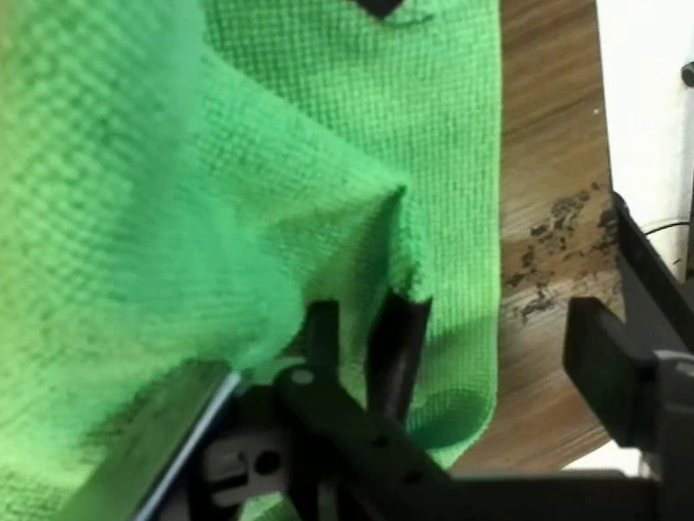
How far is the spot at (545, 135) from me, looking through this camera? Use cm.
about 16.4 centimetres
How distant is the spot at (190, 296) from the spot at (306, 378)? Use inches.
about 1.1 inches
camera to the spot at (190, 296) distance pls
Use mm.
about 120 millimetres
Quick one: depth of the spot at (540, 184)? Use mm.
about 170 millimetres
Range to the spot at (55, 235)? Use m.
about 0.104 metres
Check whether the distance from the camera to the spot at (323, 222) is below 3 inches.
no
